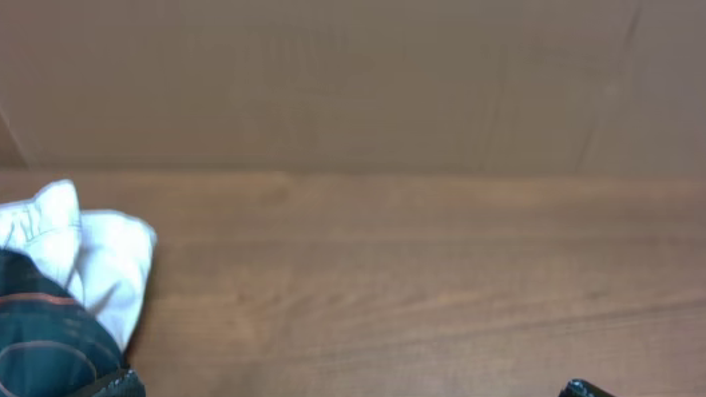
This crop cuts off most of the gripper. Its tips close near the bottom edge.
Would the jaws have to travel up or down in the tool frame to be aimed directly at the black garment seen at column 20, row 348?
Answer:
down
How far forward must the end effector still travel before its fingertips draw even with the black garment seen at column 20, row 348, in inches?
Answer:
roughly 4.5 inches
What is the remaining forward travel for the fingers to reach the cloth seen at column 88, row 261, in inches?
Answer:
roughly 9.9 inches
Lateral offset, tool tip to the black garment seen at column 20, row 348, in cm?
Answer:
18.0 centimetres left
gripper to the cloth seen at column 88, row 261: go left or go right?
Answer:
left
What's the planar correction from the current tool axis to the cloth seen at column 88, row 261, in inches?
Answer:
8.8 inches left / 4.1 inches down
